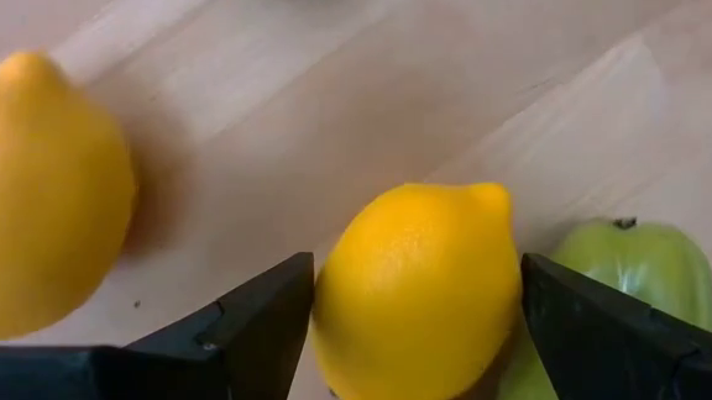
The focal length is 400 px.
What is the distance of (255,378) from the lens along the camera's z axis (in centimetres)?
7.5

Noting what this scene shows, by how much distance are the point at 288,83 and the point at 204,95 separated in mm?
25

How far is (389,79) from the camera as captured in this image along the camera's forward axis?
0.401 ft

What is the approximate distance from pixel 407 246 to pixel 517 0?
0.278 ft

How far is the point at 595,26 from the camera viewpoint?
0.122 meters

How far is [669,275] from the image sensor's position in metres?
0.102

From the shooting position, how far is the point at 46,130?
0.295 ft

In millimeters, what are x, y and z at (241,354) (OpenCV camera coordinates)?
(-20, 27, 69)

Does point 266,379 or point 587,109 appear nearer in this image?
point 266,379

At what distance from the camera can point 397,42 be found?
0.120m

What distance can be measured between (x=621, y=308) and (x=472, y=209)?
3.8cm

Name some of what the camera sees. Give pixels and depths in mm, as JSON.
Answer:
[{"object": "lemon", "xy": [417, 294], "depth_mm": 90}]

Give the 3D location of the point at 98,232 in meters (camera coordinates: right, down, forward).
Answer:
(-0.064, 0.008, 0.100)

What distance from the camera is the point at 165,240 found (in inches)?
5.09

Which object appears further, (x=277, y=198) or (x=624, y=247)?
(x=277, y=198)

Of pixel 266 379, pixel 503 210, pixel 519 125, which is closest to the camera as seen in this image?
pixel 266 379

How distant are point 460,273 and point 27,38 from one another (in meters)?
0.134

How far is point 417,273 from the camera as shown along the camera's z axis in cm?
9.0
